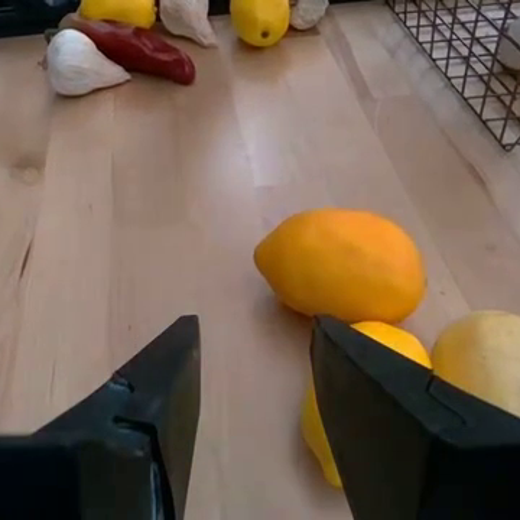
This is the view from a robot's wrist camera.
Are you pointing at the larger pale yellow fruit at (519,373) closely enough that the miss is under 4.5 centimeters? No
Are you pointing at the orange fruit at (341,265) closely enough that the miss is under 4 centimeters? No
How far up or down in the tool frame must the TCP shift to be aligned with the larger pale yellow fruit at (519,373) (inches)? 1.6 inches down
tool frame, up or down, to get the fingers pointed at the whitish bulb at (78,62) Up
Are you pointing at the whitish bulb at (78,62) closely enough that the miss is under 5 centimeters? No
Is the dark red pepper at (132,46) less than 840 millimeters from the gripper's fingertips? Yes
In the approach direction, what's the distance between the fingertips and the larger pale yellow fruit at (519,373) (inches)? Approximately 1.8 inches
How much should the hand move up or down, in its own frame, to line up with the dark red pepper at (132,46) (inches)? 3.3 inches up
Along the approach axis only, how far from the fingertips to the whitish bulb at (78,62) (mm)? Approximately 298 millimeters
